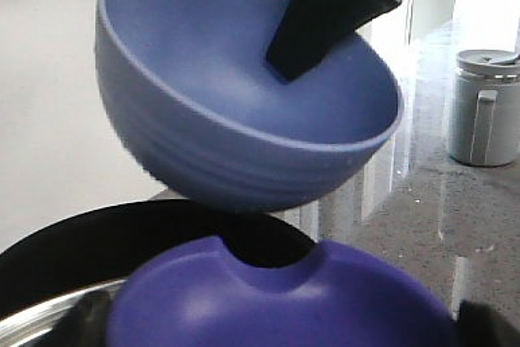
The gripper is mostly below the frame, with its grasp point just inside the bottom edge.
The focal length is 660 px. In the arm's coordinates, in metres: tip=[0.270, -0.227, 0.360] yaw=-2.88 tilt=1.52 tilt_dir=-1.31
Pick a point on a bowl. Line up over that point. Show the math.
Bowl: pixel (242, 139)
Spot straight below the gripper: (287, 344)
Gap right in the picture: about -0.015 m
Gap up in the picture: about 0.131 m
Picture right, in the arm's axes = (cos(yaw), sin(yaw)) = (cos(-2.88), sin(-2.88)) = (-0.966, -0.259)
Picture up, in the arm's axes = (-sin(yaw), cos(yaw)) = (0.259, -0.966)
Move = gap right * picture right + gap up * picture up = -0.015 * (-0.966, -0.259) + 0.131 * (0.259, -0.966) = (0.048, -0.123) m
Target = tip + move = (0.270, -0.227) + (0.048, -0.123) = (0.318, -0.350) m
Distance to move = sqrt(0.048^2 + (-0.123)^2) = 0.132 m
Lined up to begin with (within 0.02 m)? 0.132 >= 0.02, so no
